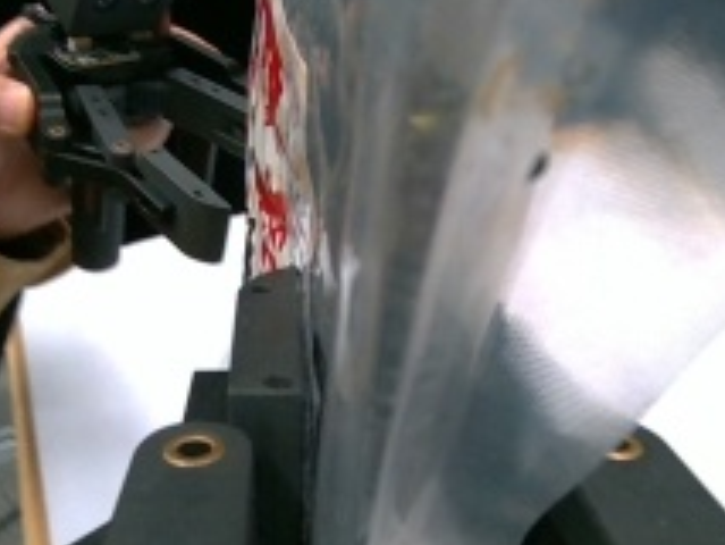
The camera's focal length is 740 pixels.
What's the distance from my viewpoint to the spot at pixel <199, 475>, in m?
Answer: It's about 0.068 metres away.
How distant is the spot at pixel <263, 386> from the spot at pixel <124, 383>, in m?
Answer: 0.400 metres or so.
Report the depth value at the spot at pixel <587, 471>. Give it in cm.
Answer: It's about 6.9 centimetres away.
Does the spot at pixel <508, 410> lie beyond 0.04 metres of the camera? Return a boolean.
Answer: true
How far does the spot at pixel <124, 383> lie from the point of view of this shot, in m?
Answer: Looks like 0.452 metres.
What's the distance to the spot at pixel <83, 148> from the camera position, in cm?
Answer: Looks like 25.1 centimetres.
